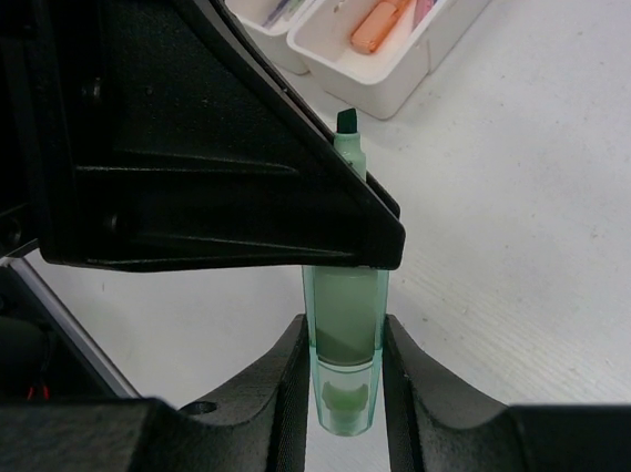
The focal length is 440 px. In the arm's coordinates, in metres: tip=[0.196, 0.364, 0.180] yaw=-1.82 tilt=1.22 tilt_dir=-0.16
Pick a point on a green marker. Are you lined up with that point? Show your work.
Green marker: pixel (343, 376)
Where the gripper would land, going straight down: (347, 318)
Error right in the image ≈ -0.001 m
Error up in the image ≈ -0.019 m
Image right, in the arm's axes = (cos(yaw), sin(yaw)) = (cos(-1.82), sin(-1.82)) = (-0.247, -0.969)
Image up, in the arm's axes = (-sin(yaw), cos(yaw)) = (0.969, -0.247)
Move = error right · image right + error up · image up = -0.001 · (-0.247, -0.969) + (-0.019) · (0.969, -0.247) = (-0.018, 0.006) m
Goal = tip + move = (0.196, 0.364) + (-0.018, 0.006) = (0.178, 0.370) m
Distance to move = √((-0.018)² + 0.006²) = 0.019 m
Lined up (within 0.02 m)? 0.019 < 0.02, so yes
